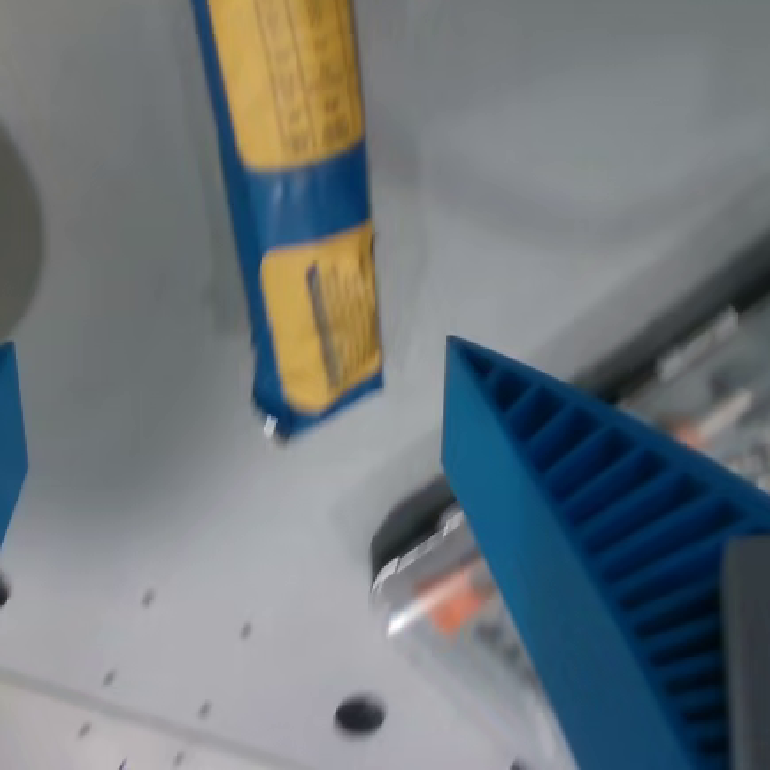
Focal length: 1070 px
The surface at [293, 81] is 0.03 metres above the table.
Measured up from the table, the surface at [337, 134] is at 0.03 metres.
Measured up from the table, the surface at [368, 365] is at 0.02 metres.
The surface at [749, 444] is 0.02 metres above the table.
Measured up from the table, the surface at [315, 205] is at 0.03 metres.
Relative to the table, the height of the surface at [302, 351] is 0.03 metres.
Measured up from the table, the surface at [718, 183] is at 0.00 metres.
